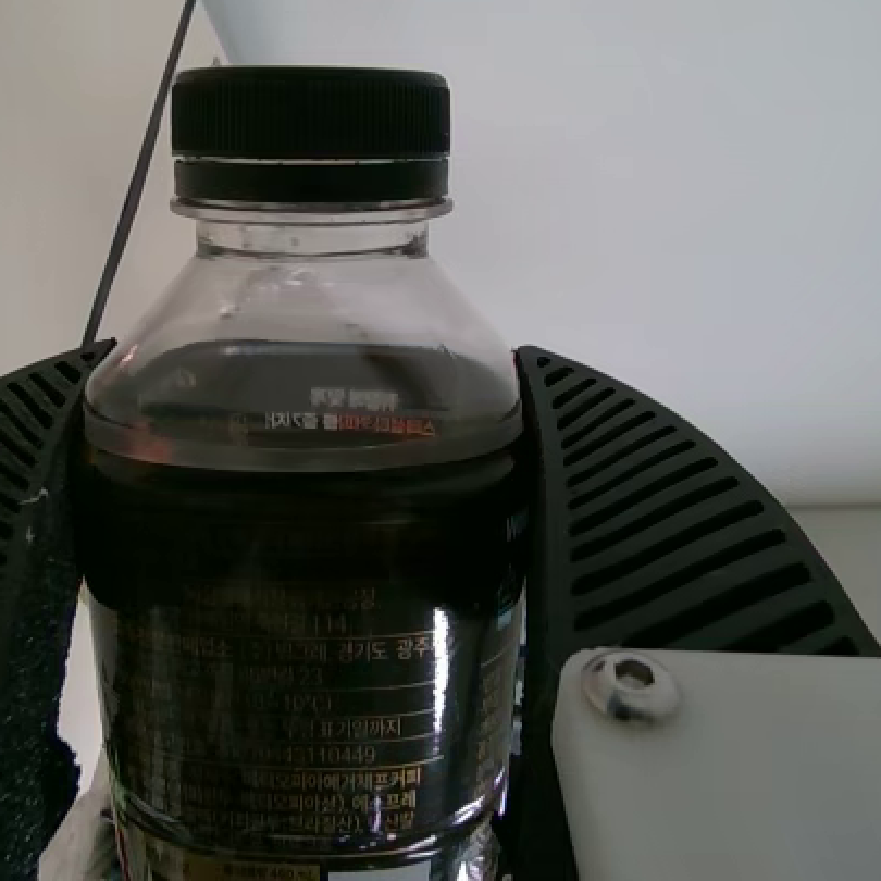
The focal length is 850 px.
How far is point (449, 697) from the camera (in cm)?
10.1
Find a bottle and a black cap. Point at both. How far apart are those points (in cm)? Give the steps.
Bottle: at (303, 494), depth ≈ 9.4 cm
Black cap: at (386, 118), depth ≈ 10.1 cm
Gap in the image plane ≈ 4.4 cm
Depth gap = 10.1 - 9.4 = 0.7 cm
Total distance = √(gap in the image plane² + depth gap²) = √(4.4² + 0.7²) = 4.5 cm
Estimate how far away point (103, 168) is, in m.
0.561
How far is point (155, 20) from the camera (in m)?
0.579
